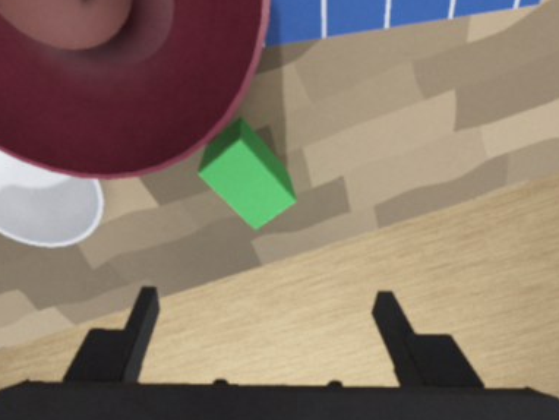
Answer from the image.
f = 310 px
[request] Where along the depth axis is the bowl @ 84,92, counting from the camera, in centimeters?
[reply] I'd estimate 18.3 cm.
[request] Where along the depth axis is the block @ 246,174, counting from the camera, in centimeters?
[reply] I'd estimate 18.7 cm.
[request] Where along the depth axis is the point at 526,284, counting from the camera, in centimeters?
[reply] I'd estimate 155.9 cm.
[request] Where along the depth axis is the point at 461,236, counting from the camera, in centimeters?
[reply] I'd estimate 136.8 cm.
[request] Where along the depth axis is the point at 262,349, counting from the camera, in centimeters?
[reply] I'd estimate 165.5 cm.
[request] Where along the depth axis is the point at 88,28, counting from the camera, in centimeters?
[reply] I'd estimate 13.1 cm.
